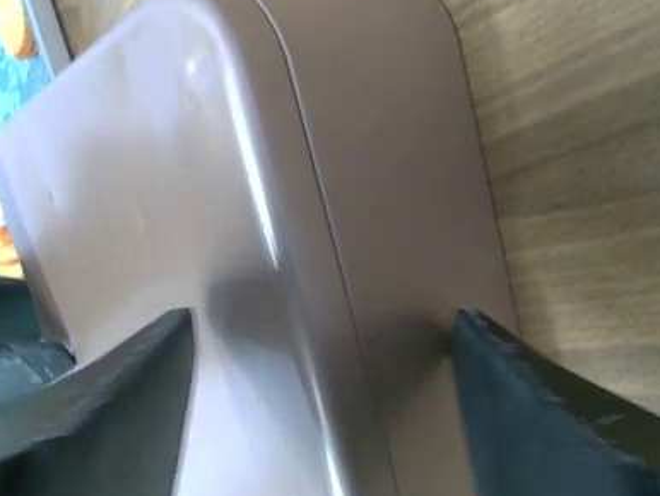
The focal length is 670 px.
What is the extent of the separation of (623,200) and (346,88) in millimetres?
62

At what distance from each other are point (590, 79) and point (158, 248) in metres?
0.104

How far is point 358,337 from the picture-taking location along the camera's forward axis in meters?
0.132

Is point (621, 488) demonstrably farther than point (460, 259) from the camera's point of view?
No

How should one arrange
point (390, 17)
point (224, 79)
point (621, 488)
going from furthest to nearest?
1. point (390, 17)
2. point (224, 79)
3. point (621, 488)

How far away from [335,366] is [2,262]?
15.20 inches

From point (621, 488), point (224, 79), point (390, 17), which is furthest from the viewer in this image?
point (390, 17)

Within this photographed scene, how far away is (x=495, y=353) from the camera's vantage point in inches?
4.68

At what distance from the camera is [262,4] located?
12.9cm

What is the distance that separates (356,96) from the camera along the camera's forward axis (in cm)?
13.5

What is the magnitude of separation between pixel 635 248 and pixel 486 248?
0.032m

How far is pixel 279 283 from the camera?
127 millimetres

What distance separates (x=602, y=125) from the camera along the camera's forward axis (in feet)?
0.457

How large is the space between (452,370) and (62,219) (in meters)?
0.137

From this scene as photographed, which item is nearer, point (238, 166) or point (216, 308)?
point (238, 166)

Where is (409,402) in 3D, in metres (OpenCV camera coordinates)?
(0.017, 0.032, 0.138)

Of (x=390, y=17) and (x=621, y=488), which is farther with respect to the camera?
(x=390, y=17)

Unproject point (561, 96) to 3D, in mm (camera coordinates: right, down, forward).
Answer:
(49, -32, 145)

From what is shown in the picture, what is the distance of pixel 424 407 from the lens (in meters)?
0.141

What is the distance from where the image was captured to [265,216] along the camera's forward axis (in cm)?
12.6

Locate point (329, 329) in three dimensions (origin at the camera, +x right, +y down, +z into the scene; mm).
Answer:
(0, 16, 128)

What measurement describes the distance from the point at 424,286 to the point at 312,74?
1.95 inches

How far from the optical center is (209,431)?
0.165m
